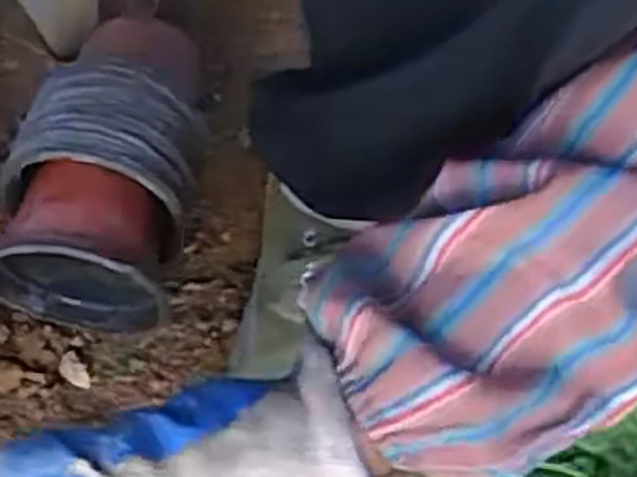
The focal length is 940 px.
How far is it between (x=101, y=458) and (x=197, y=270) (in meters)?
0.275

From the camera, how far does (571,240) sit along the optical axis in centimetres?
31.6

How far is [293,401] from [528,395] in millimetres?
73

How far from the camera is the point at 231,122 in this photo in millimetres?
616

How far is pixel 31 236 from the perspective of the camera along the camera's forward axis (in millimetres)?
452

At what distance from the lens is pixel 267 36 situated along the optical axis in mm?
656

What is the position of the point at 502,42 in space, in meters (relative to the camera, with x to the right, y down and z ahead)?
(0.053, -0.059, 0.302)

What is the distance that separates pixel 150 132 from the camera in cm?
48.1

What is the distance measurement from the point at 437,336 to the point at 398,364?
1.7 centimetres

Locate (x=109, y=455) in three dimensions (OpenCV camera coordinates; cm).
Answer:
(-6.5, 6.8, 29.2)

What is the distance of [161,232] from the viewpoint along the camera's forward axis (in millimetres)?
488

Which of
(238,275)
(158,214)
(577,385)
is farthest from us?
(238,275)

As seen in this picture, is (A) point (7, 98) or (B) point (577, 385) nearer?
(B) point (577, 385)

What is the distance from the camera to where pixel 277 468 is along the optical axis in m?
0.311

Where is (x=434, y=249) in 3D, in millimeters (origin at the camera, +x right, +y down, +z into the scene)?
(36, 3, 334)

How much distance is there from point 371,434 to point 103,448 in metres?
0.086

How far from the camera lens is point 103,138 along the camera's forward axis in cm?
46.6

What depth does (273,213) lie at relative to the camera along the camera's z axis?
1.796ft

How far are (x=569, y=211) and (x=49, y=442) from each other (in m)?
0.175

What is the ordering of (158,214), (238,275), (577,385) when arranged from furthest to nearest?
(238,275)
(158,214)
(577,385)

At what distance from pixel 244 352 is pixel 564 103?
23.4cm

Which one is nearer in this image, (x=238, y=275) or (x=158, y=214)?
(x=158, y=214)
